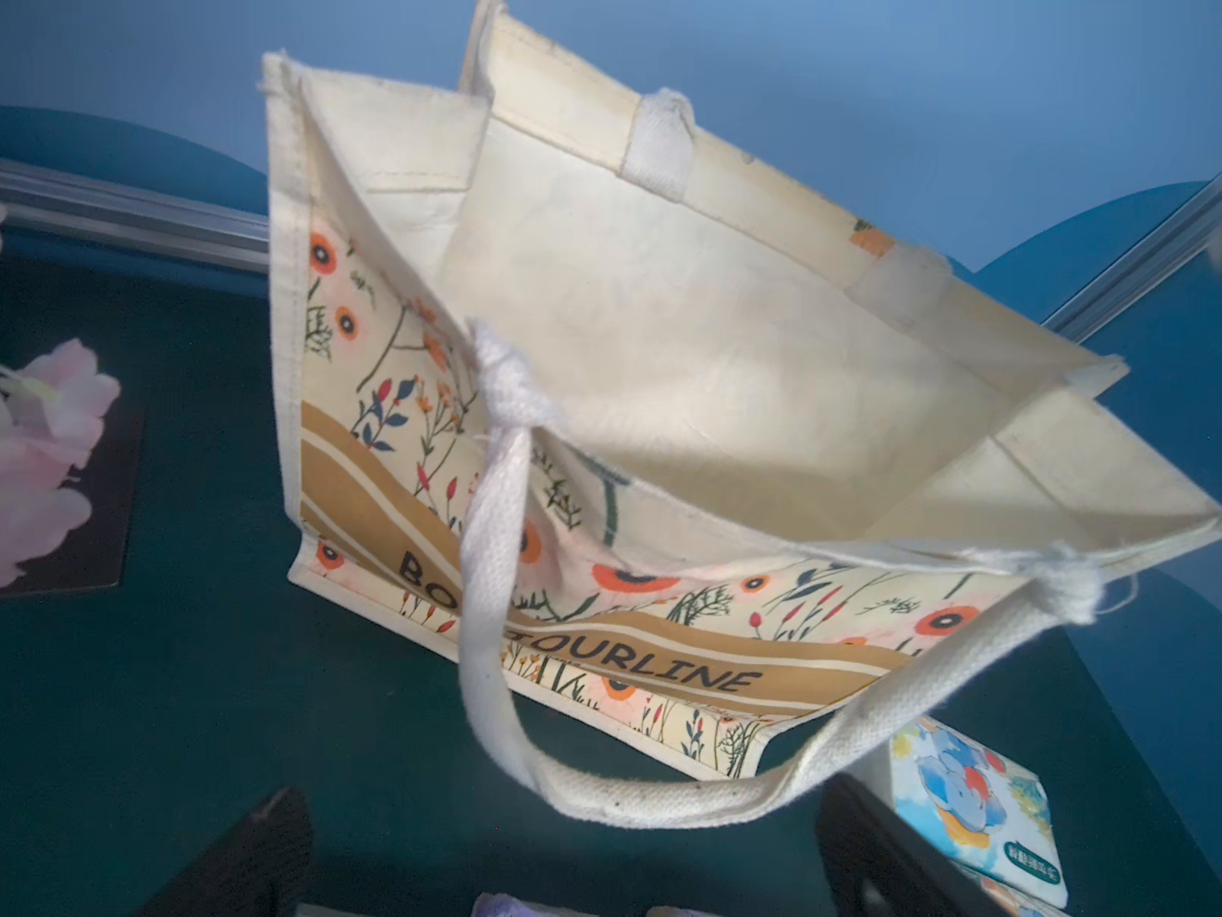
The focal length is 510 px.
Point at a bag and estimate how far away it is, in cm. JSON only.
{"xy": [691, 463], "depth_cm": 34.1}
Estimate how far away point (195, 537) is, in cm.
33.7
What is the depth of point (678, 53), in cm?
38.1
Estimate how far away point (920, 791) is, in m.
0.344
